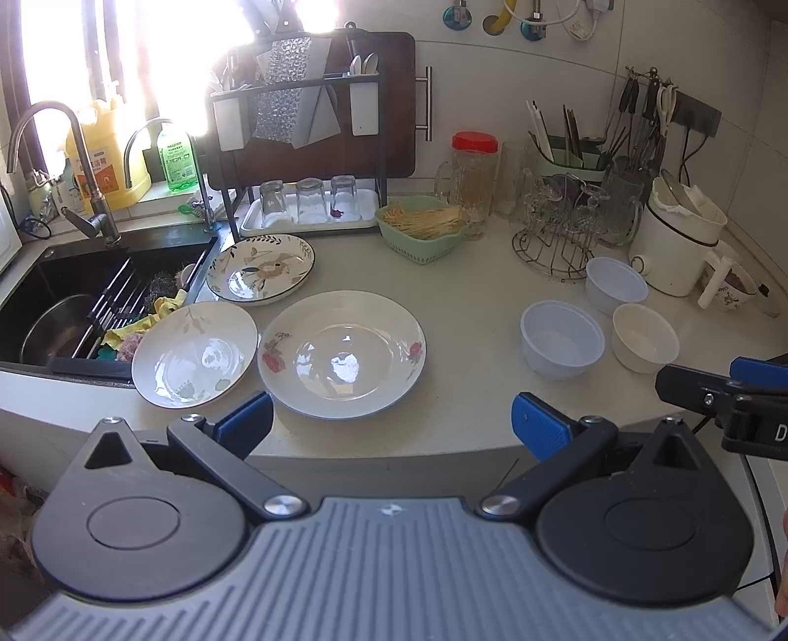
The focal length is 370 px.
The floral patterned plate at <340, 354> is how far from the camera? Round it. Answer in a sentence. Answer: The camera is 46 cm from the floral patterned plate at <340, 354>.
Would a 40 cm slot accommodate the floral patterned plate at <340, 354> widthwise? Answer: yep
